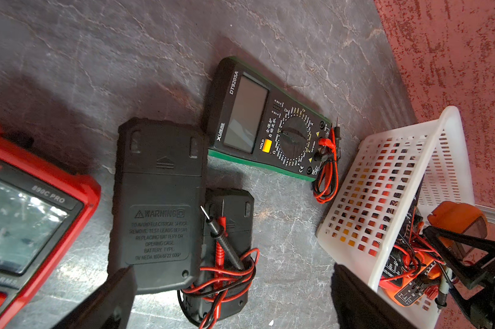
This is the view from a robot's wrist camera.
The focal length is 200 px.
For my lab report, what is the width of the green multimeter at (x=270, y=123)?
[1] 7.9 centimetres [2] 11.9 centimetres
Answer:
[1] 7.9 centimetres
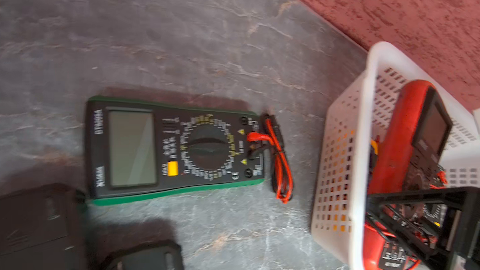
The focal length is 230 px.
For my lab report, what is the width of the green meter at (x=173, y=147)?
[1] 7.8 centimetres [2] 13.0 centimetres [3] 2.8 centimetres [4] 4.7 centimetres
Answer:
[1] 7.8 centimetres
